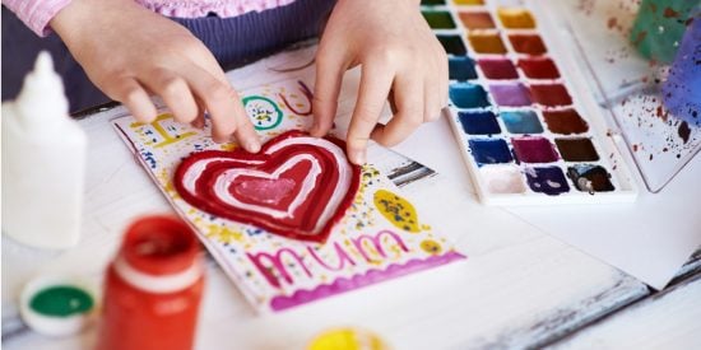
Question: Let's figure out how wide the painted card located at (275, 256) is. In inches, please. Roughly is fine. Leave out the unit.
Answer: 4

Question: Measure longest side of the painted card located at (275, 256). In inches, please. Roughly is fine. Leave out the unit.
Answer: 6

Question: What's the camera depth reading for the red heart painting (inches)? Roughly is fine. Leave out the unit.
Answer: 25

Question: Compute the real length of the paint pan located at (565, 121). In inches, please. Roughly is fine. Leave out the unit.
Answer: 1

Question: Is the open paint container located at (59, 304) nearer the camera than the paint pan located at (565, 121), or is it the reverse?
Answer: open paint container

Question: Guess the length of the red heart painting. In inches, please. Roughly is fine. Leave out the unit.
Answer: 3

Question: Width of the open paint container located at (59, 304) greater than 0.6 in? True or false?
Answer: True.

